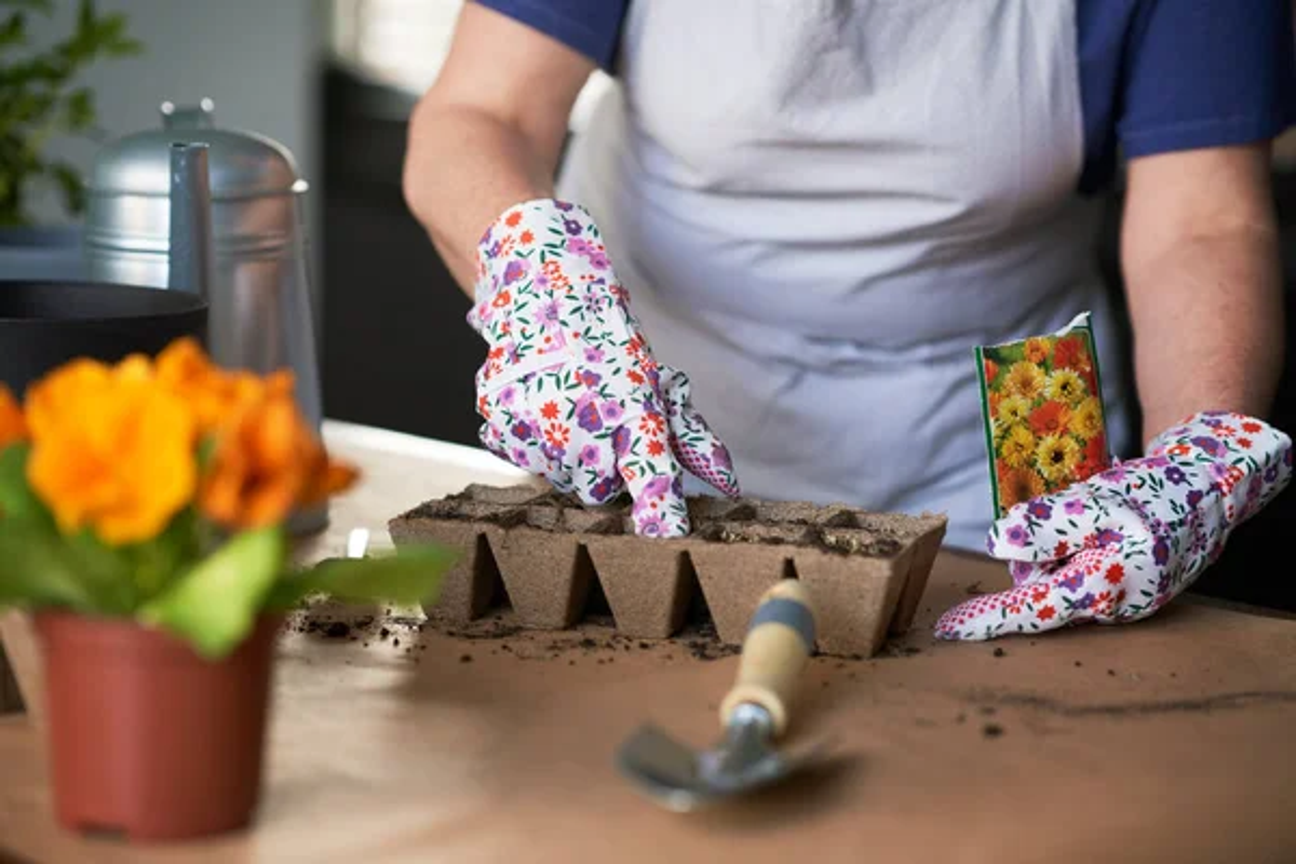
1. Of the floral gardening glove near 1130,530 and the garden trowel near 737,716, which sits deeper in the scene? Format: JSON
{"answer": "floral gardening glove"}
2. What is the Euclidean distance between the floral gardening glove near 1130,530 and the terracotta plant pot near 152,729, in m? Format: JSON
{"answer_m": 0.58}
3. Need to know how much deeper the metal watering can near 214,243 is than the metal trowel blade near 707,767. Answer in m. Format: JSON
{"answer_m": 0.39}
4. How far into the scene is the terracotta plant pot near 152,729, counting from the camera, in m? Format: JSON
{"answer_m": 1.06}
5. Determine whether the seed packet near 1042,413 is positioned at a distance of less than 0.7 metres from the camera. Format: JSON
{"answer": false}
